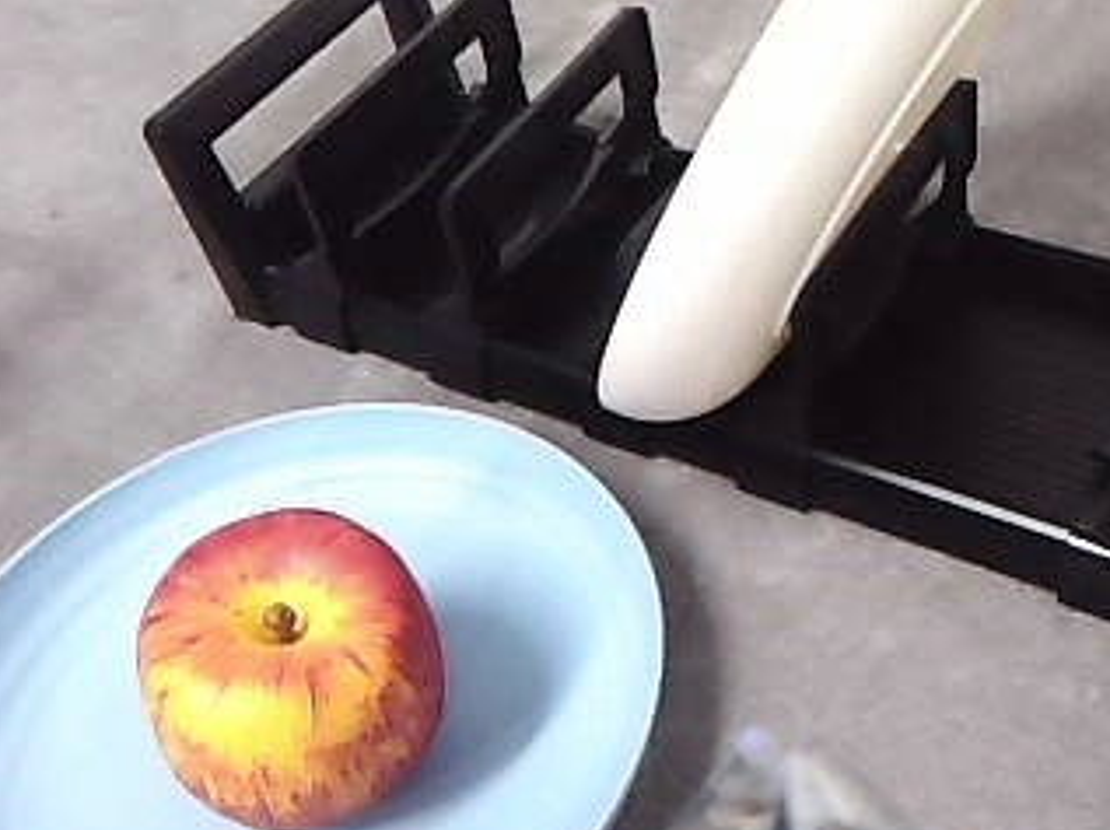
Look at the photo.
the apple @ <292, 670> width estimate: 66 millimetres
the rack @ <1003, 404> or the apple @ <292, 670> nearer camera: the apple
